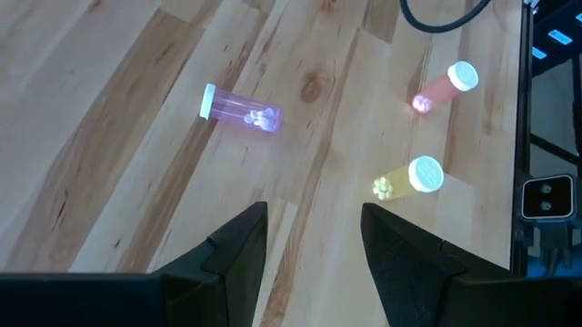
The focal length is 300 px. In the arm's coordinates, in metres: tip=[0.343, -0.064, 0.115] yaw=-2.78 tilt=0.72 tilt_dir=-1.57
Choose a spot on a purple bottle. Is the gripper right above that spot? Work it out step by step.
Purple bottle: pixel (238, 107)
Where the gripper would land: (257, 240)
Gap right in the picture ≈ -0.022 m
Gap up in the picture ≈ 0.110 m
Picture right, in the arm's axes = (cos(yaw), sin(yaw)) = (cos(-2.78), sin(-2.78)) = (-0.935, -0.354)
Picture up, in the arm's axes = (-sin(yaw), cos(yaw)) = (0.354, -0.935)
Move = gap right · picture right + gap up · picture up = -0.022 · (-0.935, -0.354) + 0.110 · (0.354, -0.935) = (0.060, -0.095) m
Target = tip + move = (0.343, -0.064) + (0.060, -0.095) = (0.403, -0.159) m
Length of the move = √(0.060² + (-0.095)²) = 0.112 m
Lined up (within 0.02 m)? 0.112 ≥ 0.02, so no
